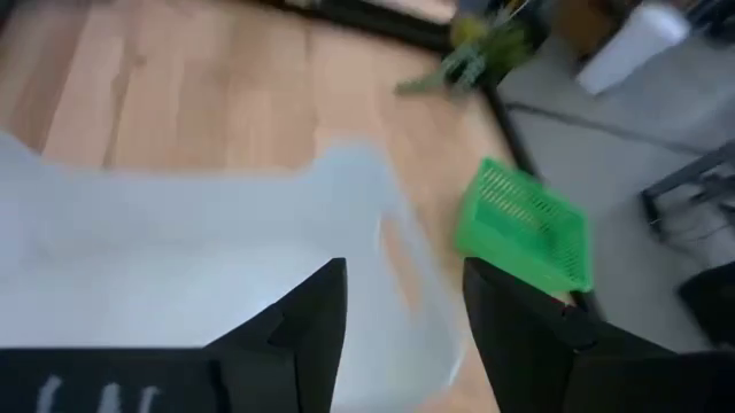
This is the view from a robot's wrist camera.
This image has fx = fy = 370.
how far forward along the approach axis is the green basket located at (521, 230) relative to the finger tips
Use centimetres.
33.4 centimetres ahead.
Must the jaws be moved left so they line up with the green basket?
no
